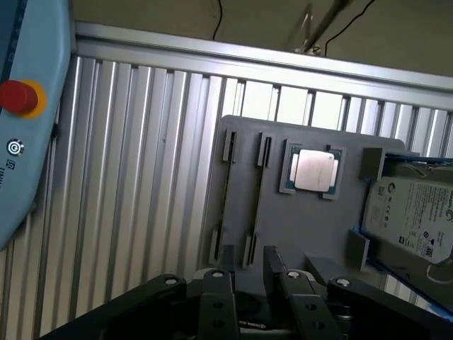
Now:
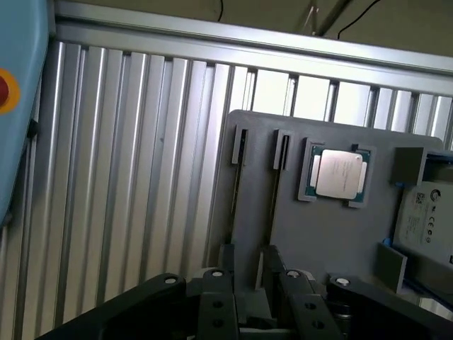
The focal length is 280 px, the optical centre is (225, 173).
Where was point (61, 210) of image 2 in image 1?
[77, 200]
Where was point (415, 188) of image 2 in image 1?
[377, 182]
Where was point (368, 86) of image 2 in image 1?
[341, 95]
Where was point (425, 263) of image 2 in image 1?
[384, 244]
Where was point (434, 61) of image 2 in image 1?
[397, 74]
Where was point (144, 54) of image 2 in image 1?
[149, 67]
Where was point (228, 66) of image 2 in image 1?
[221, 78]
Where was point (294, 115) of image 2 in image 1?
[277, 120]
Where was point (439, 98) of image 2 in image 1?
[402, 105]
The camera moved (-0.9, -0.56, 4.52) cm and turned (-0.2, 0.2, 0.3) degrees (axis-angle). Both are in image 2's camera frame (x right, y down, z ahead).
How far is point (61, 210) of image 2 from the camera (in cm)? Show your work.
In image 1: (77, 200)
Lens distortion: small
Corrected for the turn = (77, 200) rotated by (0.2, -0.2, -0.3) degrees = (76, 200)
Disparity in x = 76 - 61 = 15 px
Pixels from centre = 76 - 225 = -149 px
Depth = (focal length × move right - pixels from centre × move ahead) / disparity = (280 × (-0.9) - (-149) × 4.52) / 15 = (-252 - (-673.48)) / 15 = 421.48 / 15 = 28.1 cm
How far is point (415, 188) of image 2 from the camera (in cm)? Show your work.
In image 1: (377, 182)
Lens distortion: small
Corrected for the turn = (377, 182) rotated by (0.2, -0.2, -0.3) degrees = (376, 180)
Disparity in x = 376 - 415 = -39 px
Pixels from centre = 376 - 225 = 151 px
Depth = (focal length × move right - pixels from centre × move ahead) / disparity = (280 × (-0.9) - 151 × 4.52) / (-39) = (-252 - 682.52) / (-39) = -934.52 / (-39) = 24.0 cm
